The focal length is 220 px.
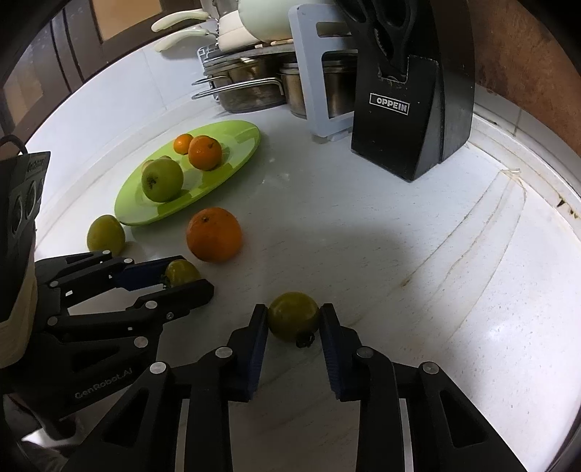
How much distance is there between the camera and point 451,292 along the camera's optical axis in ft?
0.40

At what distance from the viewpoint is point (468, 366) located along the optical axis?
0.09 metres

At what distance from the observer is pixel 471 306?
11.3 centimetres

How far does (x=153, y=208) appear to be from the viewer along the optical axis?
213 millimetres

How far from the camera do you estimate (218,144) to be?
230 mm

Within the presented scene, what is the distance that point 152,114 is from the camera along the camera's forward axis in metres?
0.40

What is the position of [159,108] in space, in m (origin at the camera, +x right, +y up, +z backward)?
(-0.334, 0.350, -0.400)

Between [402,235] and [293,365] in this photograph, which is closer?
[293,365]

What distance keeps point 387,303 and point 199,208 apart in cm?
19.2

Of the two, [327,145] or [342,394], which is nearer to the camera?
[342,394]

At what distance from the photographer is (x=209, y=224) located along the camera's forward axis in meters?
0.15

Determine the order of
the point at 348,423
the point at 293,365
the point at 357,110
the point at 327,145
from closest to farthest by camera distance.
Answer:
the point at 348,423 → the point at 293,365 → the point at 357,110 → the point at 327,145

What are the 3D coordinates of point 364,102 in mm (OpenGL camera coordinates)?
(68, 140, -174)

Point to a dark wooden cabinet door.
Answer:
[73,44]

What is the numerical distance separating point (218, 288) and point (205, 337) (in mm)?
38

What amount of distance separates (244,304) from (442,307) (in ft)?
0.43

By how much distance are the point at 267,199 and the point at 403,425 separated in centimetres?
20.4

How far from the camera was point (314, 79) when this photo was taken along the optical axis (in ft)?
0.58
